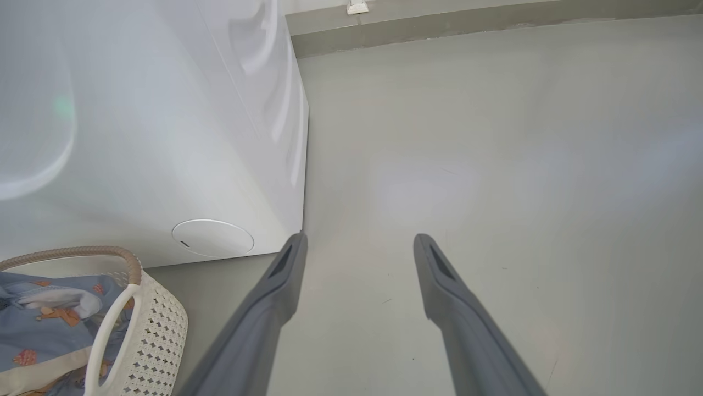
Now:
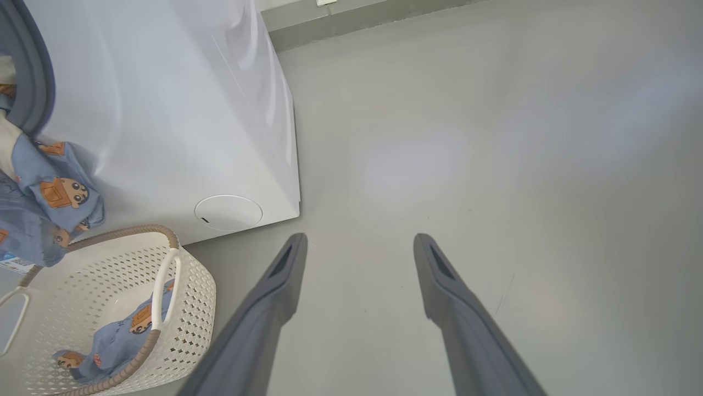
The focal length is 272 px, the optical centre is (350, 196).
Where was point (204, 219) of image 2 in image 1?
[183, 242]
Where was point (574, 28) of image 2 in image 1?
[627, 67]
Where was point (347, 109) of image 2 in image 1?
[368, 127]
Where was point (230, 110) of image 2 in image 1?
[221, 120]
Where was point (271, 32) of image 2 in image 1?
[294, 36]
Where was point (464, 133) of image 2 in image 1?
[501, 172]
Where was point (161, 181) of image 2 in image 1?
[131, 195]
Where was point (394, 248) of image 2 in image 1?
[407, 307]
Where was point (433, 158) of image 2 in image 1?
[462, 197]
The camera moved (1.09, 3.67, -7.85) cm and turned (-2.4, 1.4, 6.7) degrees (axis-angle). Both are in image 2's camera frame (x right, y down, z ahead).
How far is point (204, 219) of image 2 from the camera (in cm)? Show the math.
Same point in image 1: (183, 242)
Lens distortion: small
Without the rotation = (183, 242) rotated by (2.4, -1.4, -6.7) degrees = (181, 251)
Parallax in y = 251 − 219 = 32 px
Pixels from centre = 251 − 196 = 55 px
Depth = (focal length × move down − pixels from centre × move ahead) / parallax = (272 × 3.67 − 55 × (-7.85)) / 32 = (998.24 − (-431.75)) / 32 = 1429.99 / 32 = 44.7 cm
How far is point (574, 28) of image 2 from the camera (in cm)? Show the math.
Same point in image 1: (627, 67)
Lens distortion: too large to triangulate
Estimated depth ≈ 70.5 cm
